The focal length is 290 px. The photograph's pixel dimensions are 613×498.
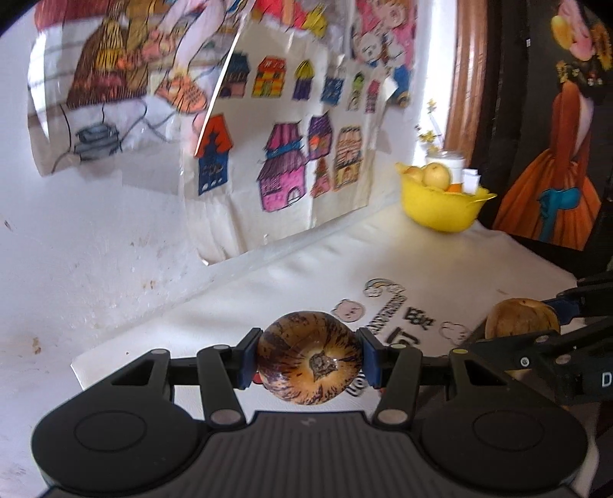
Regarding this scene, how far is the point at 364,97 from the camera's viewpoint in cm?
39.7

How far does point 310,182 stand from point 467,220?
33.7cm

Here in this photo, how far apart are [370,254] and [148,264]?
0.318m

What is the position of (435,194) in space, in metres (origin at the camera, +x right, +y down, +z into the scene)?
(0.231, -0.130, 0.471)

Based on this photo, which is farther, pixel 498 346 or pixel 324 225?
pixel 324 225

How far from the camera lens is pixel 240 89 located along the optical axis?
23.7cm

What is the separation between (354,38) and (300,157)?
0.217 m

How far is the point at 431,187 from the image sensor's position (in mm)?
465

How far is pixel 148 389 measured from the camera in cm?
6.6

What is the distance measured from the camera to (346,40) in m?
0.313

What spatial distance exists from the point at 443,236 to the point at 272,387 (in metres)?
0.507

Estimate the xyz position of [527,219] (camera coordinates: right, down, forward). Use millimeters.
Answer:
(784, -165, 790)

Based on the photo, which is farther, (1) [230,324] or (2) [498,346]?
(1) [230,324]

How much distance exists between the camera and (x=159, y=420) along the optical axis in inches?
2.09

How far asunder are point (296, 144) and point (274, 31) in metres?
0.149

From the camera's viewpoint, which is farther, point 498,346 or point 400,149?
point 400,149

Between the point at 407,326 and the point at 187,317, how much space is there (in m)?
0.244

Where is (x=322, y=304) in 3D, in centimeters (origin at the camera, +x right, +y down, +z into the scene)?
(1.5, 4.5, 32.9)

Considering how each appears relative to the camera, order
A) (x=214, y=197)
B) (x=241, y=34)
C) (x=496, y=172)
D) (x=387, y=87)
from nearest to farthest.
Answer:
(x=241, y=34) → (x=214, y=197) → (x=387, y=87) → (x=496, y=172)

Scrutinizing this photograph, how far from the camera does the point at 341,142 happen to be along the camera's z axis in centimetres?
40.4

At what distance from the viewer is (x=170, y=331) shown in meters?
0.261

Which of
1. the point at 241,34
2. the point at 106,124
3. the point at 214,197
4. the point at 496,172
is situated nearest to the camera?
the point at 106,124

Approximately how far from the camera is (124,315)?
9.83 inches
